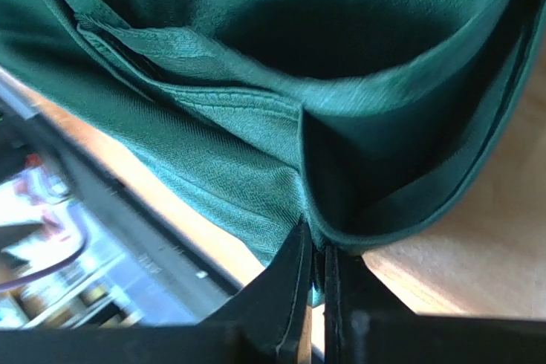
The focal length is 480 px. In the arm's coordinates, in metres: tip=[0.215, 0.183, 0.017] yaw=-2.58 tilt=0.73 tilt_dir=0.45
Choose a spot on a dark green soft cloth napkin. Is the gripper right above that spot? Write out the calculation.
Dark green soft cloth napkin: at (293, 48)
Spot straight below the gripper: (333, 218)
Offset right in the picture ~ -0.010 m
Offset up in the picture ~ 0.059 m
Picture right, in the arm's axes = (cos(yaw), sin(yaw)) = (cos(-2.58), sin(-2.58)) = (-0.846, -0.533)
Picture up, in the arm's axes = (-sin(yaw), cos(yaw)) = (0.533, -0.846)
Move = offset right * picture right + offset up * picture up = -0.010 * (-0.846, -0.533) + 0.059 * (0.533, -0.846) = (0.040, -0.045) m
Target = tip + move = (0.215, 0.183) + (0.040, -0.045) = (0.255, 0.138) m
Length of the move = sqrt(0.040**2 + (-0.045)**2) = 0.060 m
Lined up (within 0.02 m)? 0.060 >= 0.02, so no
